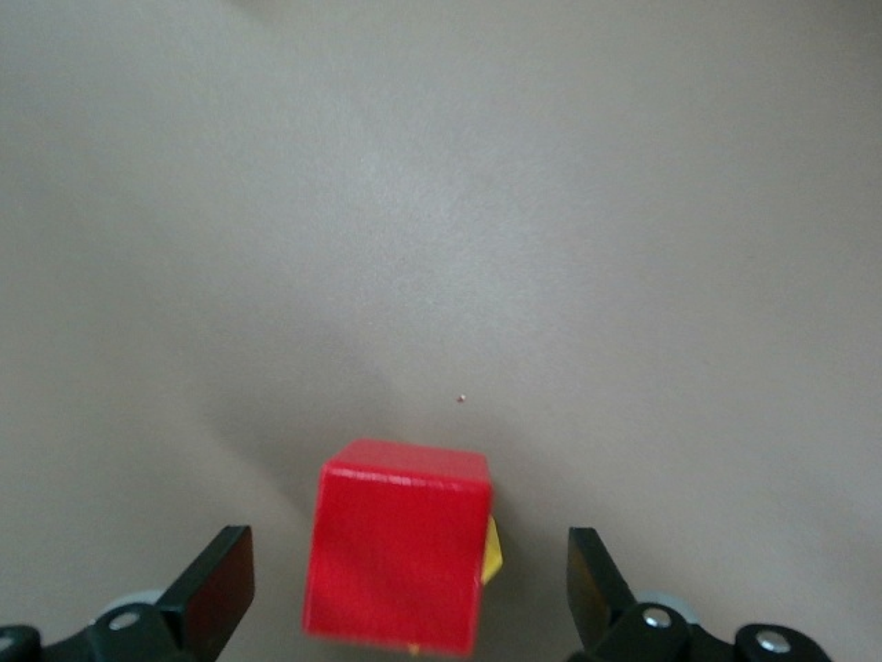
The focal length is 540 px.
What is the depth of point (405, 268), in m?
0.251
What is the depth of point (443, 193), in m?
0.251
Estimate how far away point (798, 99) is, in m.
0.247
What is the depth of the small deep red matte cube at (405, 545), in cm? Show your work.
True span: about 4.9 cm
Opposite edges: (312, 535), (482, 555)
Apparent span = sqrt((482 - 312)^2 + (555 - 535)^2) = 171 px
Depth = focal length * true span / apparent span = 540 * 4.9 / 171 = 15.5 cm
